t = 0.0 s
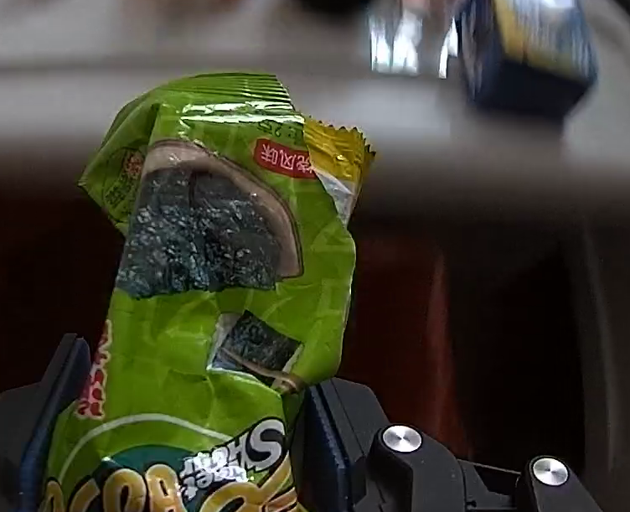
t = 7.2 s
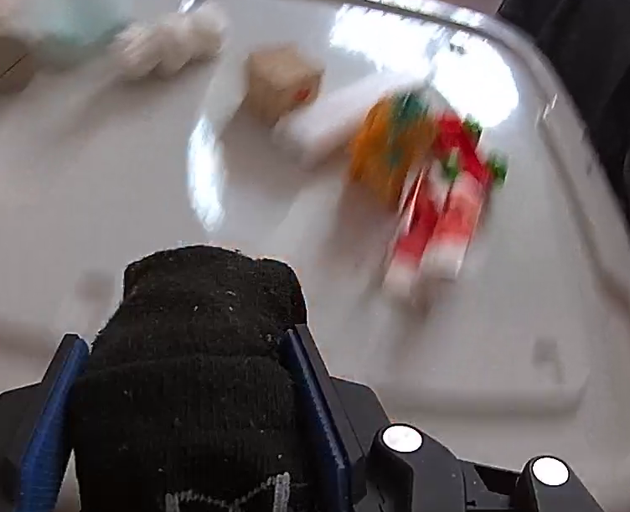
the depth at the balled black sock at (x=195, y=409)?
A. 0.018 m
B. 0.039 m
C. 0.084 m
C
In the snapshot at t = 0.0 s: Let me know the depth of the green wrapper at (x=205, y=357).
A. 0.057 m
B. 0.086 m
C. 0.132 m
B
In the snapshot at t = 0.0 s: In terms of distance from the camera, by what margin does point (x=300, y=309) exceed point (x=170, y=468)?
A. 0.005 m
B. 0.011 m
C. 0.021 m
C
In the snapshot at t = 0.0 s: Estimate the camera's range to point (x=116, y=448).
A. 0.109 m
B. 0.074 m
B
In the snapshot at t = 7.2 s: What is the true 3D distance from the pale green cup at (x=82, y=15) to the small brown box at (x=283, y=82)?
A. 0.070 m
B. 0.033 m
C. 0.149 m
C
